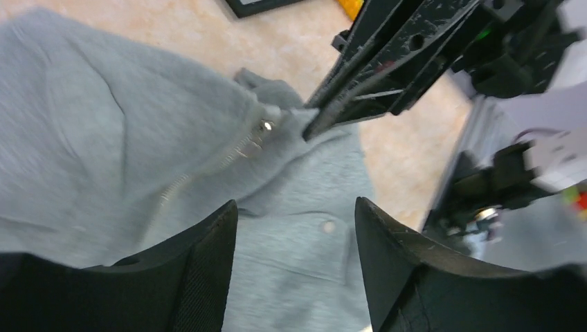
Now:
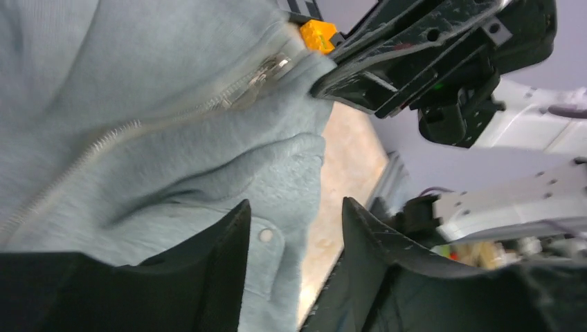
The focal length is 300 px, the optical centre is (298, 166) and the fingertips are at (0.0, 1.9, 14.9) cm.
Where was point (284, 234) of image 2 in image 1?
[345, 222]
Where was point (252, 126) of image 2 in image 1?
[265, 168]
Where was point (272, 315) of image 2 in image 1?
[348, 296]
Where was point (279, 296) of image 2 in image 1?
[351, 279]
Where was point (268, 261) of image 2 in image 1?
[336, 249]
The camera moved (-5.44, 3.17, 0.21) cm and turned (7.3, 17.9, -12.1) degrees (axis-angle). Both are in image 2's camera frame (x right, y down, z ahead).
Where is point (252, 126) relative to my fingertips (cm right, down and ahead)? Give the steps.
Match in image 1: (265, 168)
Lens distortion: small
Corrected for the turn = (265, 168) rotated by (-7.3, -17.9, 12.1) degrees = (159, 190)
Parallax in x = 159 - 252 = -93 px
Pixels from centre = 159 - 298 = -139 px
Depth = (focal length * move right - pixels from centre * move ahead) / parallax = (300 * (-5.44) - (-139) * 0.21) / (-93) = (-1632 - (-29.19)) / (-93) = -1602.81 / (-93) = 17.2 cm
Right of the camera = (x - centre x) * depth / focal length = (252 - 298) * 17.2 / 300 = -2.6 cm
Down from the camera = (y - centre y) * depth / focal length = (126 - 166) * 17.2 / 300 = -2.3 cm
Offset = (right, down, depth) - fingertips = (-2.6, -2.3, 17.2) - (0.0, 1.9, 14.9) = (-2.6, -4.2, 2.3) cm
If I closed now, would that point be between the fingertips? no
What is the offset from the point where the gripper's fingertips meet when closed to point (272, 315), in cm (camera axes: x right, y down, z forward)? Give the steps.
Match in image 1: (348, 296)
Lens distortion: small
Corrected for the turn = (348, 296) rotated by (-7.3, -17.9, 12.1) degrees = (219, 344)
Parallax in x = 219 - 272 = -53 px
Pixels from centre = 219 - 298 = -79 px
Depth = (focal length * move right - pixels from centre * move ahead) / parallax = (300 * (-5.44) - (-79) * 0.21) / (-53) = (-1632 - (-16.59)) / (-53) = -1615.41 / (-53) = 30.5 cm
Right of the camera = (x - centre x) * depth / focal length = (272 - 298) * 30.5 / 300 = -2.6 cm
Down from the camera = (y - centre y) * depth / focal length = (315 - 166) * 30.5 / 300 = 15.1 cm
Offset = (right, down, depth) - fingertips = (-2.6, 15.1, 30.5) - (0.0, 1.9, 14.9) = (-2.6, 13.2, 15.6) cm
If I closed now, would that point be between the fingertips? no
